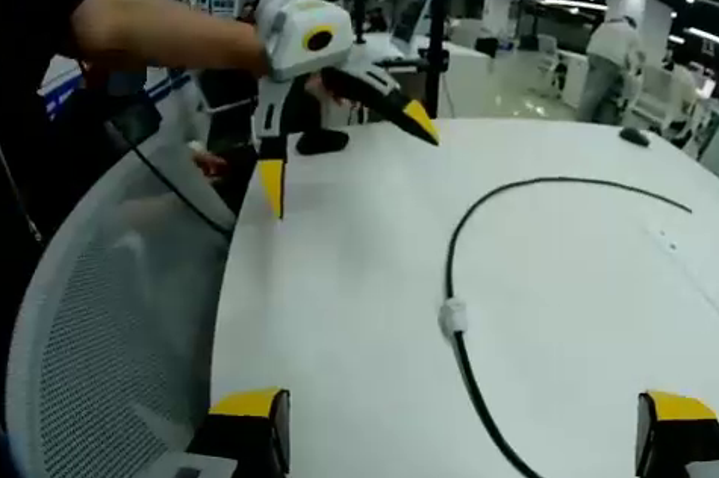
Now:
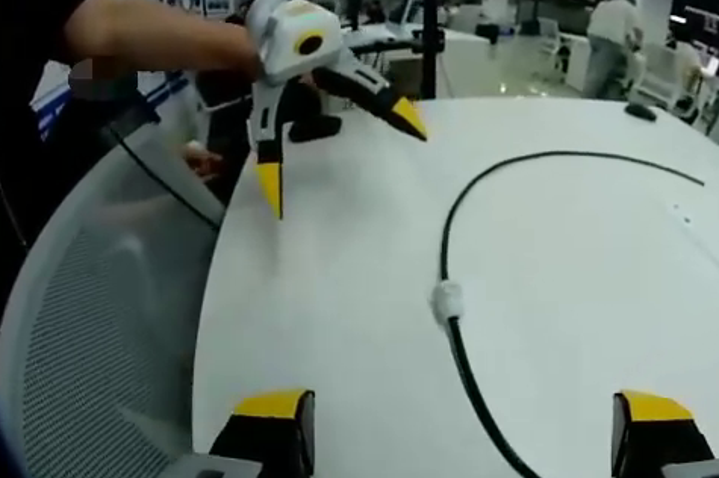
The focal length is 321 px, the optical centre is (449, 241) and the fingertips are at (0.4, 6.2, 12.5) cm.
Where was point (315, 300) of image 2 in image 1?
[328, 308]
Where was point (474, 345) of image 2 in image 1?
[477, 358]
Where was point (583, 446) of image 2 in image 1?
[583, 450]
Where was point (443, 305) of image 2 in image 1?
[449, 321]
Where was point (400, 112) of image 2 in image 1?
[411, 114]
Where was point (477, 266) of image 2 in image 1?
[481, 284]
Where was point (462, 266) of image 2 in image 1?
[466, 284]
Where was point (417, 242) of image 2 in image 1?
[424, 260]
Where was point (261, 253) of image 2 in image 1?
[272, 260]
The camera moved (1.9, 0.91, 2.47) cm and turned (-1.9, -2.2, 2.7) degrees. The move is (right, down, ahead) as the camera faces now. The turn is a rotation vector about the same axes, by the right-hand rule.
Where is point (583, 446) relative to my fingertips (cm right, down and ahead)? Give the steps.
Match in image 1: (583, 450)
Lens distortion: too large to triangulate
Depth by eye ≈ 17.1 cm
Right of the camera ≈ 9.1 cm
Down from the camera ≈ 14.0 cm
Offset = (right, down, depth) - fingertips = (9.1, 14.0, 17.1) - (0.4, 6.2, 12.5) = (8.7, 7.8, 4.6) cm
If I closed now, would that point be between the fingertips? no
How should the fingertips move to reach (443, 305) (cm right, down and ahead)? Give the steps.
Match in image 1: (449, 321)
Lens distortion: small
With the camera's turn undone = (449, 321) rotated by (1.9, 2.2, -2.7) degrees = (465, 309)
Parallax in x = 465 - 443 = 22 px
Pixels from centre = 465 - 449 = 16 px
Depth = (focal length * move right - pixels from centre * move ahead) / parallax = (321 * 1.9 - 16 * 2.47) / 22 = (609.9 - 39.52) / 22 = 570.38 / 22 = 25.9 cm
Right of the camera ≈ -0.4 cm
Down from the camera ≈ 5.3 cm
Offset = (right, down, depth) - fingertips = (-0.4, 5.3, 25.9) - (0.4, 6.2, 12.5) = (-0.8, -0.9, 13.4) cm
If I closed now, would that point be between the fingertips? no
